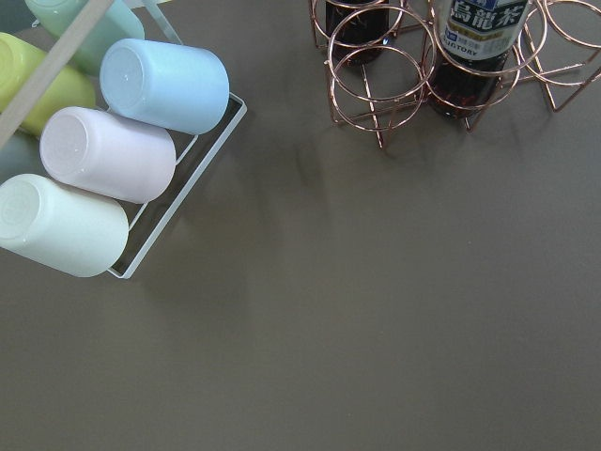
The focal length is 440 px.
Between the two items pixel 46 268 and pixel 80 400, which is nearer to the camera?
pixel 80 400

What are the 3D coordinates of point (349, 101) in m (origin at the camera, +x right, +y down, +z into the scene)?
(0.052, -0.134, 0.465)

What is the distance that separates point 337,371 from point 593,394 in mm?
230

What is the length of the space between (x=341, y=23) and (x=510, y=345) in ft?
1.065

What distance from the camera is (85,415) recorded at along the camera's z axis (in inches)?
17.34

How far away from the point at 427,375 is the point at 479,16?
0.999ft

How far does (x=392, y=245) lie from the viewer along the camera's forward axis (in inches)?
17.10

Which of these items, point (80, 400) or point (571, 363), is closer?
point (571, 363)

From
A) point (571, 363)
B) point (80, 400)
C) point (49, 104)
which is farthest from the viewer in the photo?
point (80, 400)

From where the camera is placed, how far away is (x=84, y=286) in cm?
46.5

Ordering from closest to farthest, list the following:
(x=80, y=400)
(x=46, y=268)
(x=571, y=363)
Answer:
(x=571, y=363), (x=80, y=400), (x=46, y=268)

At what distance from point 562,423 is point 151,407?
0.386 meters

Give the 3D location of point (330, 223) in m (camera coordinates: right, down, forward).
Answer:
(0.030, -0.005, 0.445)

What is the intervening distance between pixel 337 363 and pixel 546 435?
0.640 ft

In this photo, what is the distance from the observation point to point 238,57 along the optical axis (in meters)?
0.490

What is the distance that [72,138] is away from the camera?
0.315 m

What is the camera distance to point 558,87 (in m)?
0.442

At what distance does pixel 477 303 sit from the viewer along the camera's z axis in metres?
0.415

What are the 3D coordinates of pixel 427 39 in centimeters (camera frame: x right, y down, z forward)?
(13.5, -20.0, 46.3)

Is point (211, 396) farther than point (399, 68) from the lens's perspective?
No

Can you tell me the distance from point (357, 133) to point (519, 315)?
9.35 inches

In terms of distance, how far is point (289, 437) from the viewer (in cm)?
41.4

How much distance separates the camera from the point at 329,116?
1.528 ft
